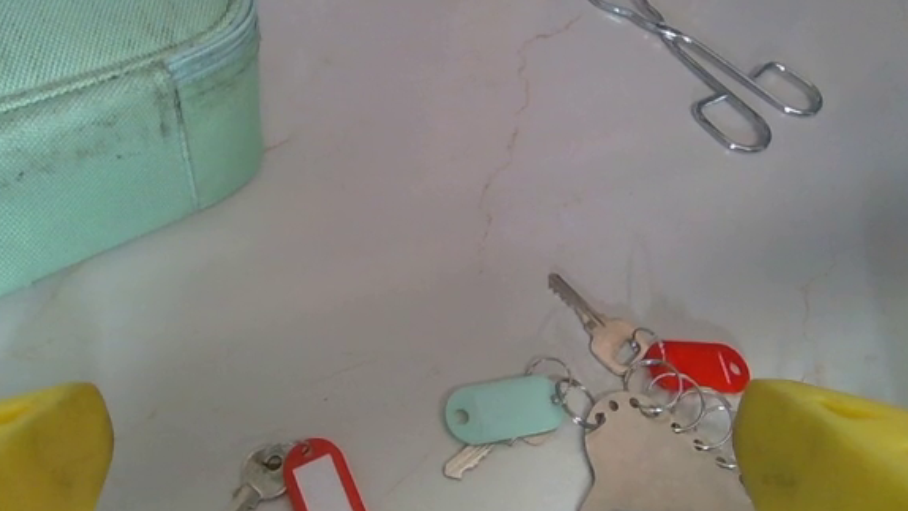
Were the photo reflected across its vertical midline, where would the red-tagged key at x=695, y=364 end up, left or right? left
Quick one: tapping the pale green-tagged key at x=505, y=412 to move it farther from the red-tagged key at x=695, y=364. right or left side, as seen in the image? right
